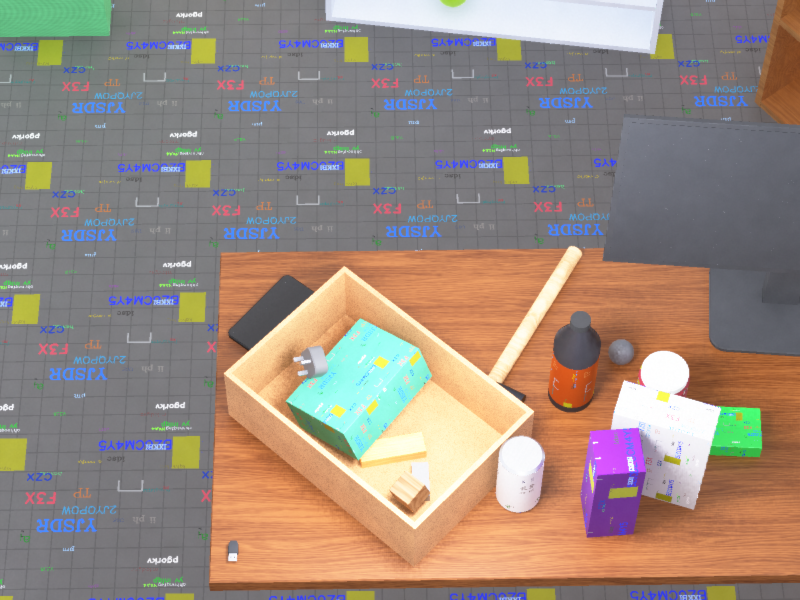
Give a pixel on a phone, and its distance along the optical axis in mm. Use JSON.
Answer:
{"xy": [269, 311], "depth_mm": 3332}

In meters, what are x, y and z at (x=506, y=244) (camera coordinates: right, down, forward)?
(0.221, -0.115, 4.420)

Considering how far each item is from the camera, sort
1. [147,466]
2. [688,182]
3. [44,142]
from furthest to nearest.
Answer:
1. [44,142]
2. [147,466]
3. [688,182]

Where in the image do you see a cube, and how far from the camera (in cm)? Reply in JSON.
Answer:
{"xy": [409, 491], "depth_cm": 310.6}

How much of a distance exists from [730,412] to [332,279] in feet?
2.082

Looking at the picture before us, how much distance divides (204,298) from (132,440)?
355 mm

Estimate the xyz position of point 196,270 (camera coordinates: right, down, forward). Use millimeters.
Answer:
(-419, -61, 4380)

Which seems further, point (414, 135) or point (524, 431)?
point (414, 135)

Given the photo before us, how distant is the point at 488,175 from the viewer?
4.517 metres

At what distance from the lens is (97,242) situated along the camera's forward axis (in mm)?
4418

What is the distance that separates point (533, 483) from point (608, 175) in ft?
5.099

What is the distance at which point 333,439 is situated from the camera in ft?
10.340

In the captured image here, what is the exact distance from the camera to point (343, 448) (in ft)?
10.340

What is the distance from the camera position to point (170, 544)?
4.035 meters

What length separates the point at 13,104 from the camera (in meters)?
4.617

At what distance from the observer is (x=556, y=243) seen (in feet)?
14.507

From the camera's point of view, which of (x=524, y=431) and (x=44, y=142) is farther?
(x=44, y=142)

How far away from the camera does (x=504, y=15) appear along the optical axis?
186.81 inches

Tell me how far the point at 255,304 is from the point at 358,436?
333 millimetres
